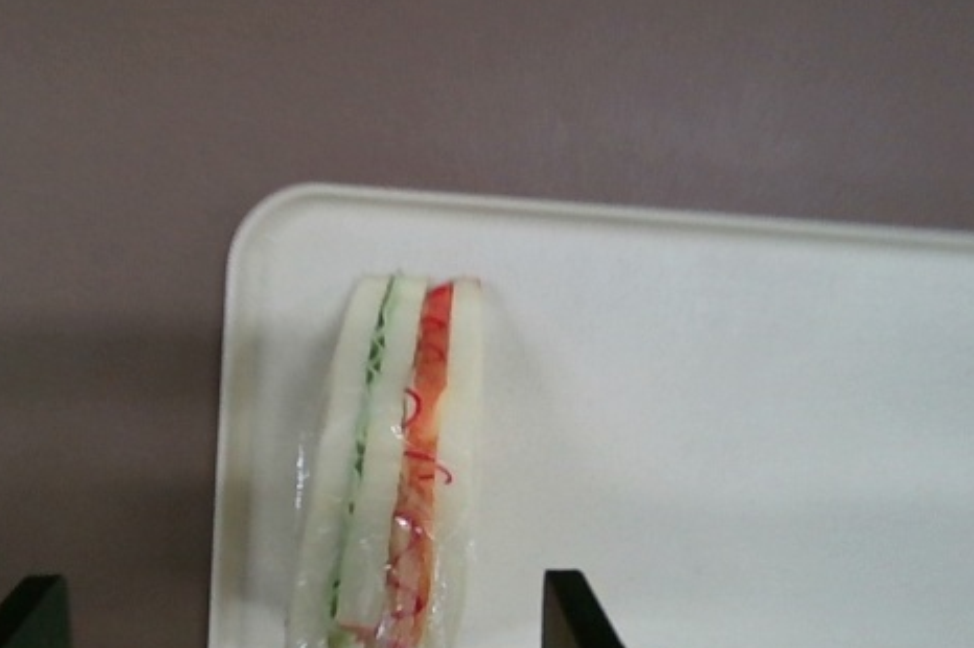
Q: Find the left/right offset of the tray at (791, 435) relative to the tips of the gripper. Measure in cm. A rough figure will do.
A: 16 to the right
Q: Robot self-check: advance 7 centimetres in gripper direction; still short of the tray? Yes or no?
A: Yes
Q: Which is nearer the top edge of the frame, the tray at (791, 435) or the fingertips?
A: The tray at (791, 435)
